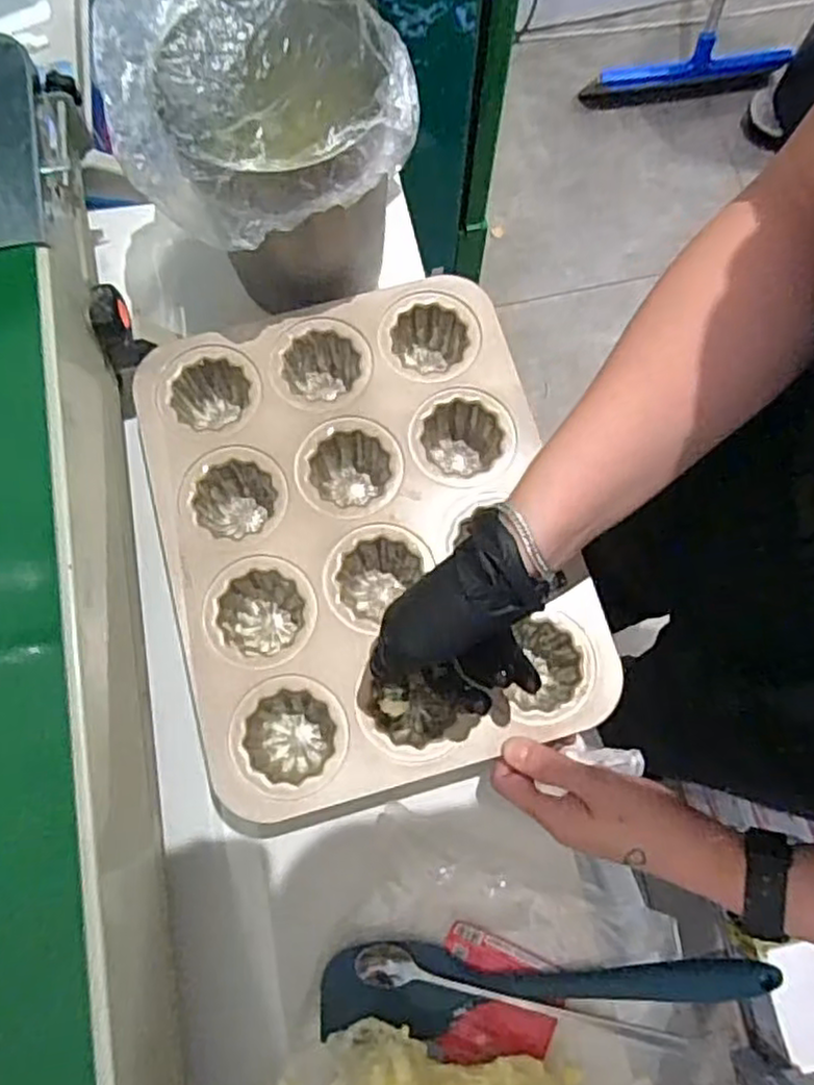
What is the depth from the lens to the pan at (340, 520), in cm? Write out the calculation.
Opposite edges: (297, 314), (431, 785)
Actual size parallel to the image plane ~ 33.0 cm
Size in pixels = sqrt((431 - 297)**2 + (785 - 314)**2) = 490 px
Focal length ~ 720 px
Distance = focal length * actual size / size in pixels = 720 * 33.0 / 490 = 48.5 cm
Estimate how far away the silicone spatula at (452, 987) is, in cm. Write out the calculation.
Opposite edges: (319, 990), (781, 978)
Actual size parallel to the image plane ~ 27.5 cm
Size in pixels = sqrt((781 - 319)**2 + (990 - 978)**2) = 462 px
Distance = focal length * actual size / size in pixels = 720 * 27.5 / 462 = 42.9 cm
